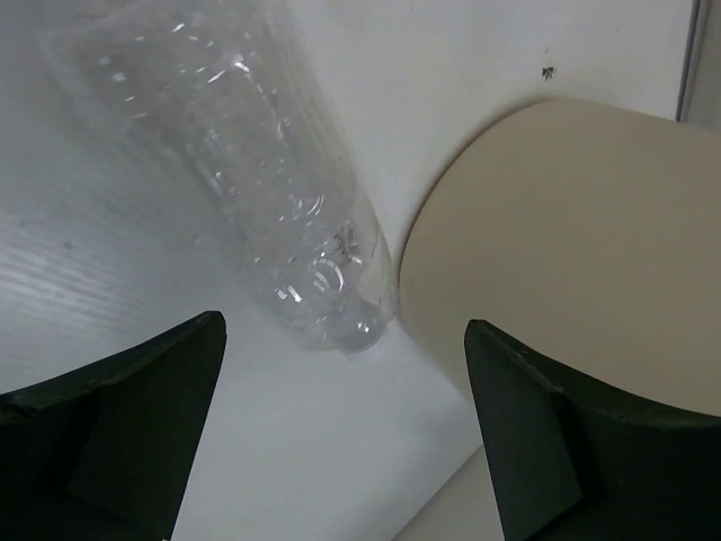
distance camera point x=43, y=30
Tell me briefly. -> 12.5 cm from the camera.
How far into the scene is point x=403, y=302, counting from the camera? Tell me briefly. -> About 29.8 cm.
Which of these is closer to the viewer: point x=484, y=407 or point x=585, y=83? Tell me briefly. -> It looks like point x=484, y=407 is nearer.
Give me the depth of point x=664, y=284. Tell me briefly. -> It's roughly 17.8 cm from the lens.
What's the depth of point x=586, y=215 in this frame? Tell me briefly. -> The depth is 20.2 cm.
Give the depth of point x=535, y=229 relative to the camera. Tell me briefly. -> It's about 21.3 cm away.
